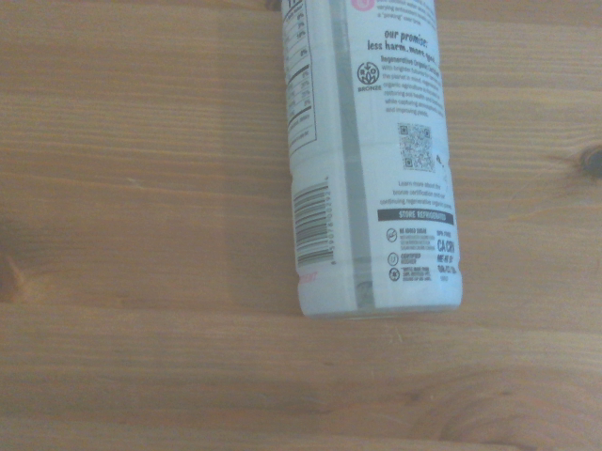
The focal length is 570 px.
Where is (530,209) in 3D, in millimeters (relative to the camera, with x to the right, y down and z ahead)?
(102, -10, 252)

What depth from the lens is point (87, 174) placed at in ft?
0.835

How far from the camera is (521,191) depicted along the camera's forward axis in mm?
253

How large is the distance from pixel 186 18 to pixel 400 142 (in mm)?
125

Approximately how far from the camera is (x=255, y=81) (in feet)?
0.858

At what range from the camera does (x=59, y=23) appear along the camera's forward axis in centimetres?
26.6

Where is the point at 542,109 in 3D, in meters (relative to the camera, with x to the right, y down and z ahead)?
(0.110, -0.056, 0.259)

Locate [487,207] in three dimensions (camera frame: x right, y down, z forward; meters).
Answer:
(0.083, -0.011, 0.252)

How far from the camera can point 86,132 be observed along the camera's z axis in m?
0.258

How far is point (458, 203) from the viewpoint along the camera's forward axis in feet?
0.830

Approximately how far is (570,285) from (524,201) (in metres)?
0.041

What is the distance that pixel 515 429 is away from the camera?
23.8 centimetres

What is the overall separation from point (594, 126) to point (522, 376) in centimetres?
11.6

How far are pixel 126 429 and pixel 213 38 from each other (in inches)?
6.96

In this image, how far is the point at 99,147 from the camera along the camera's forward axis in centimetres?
25.7

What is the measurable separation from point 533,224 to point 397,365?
86mm

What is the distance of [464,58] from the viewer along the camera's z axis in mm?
263

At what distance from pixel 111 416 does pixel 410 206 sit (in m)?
0.150
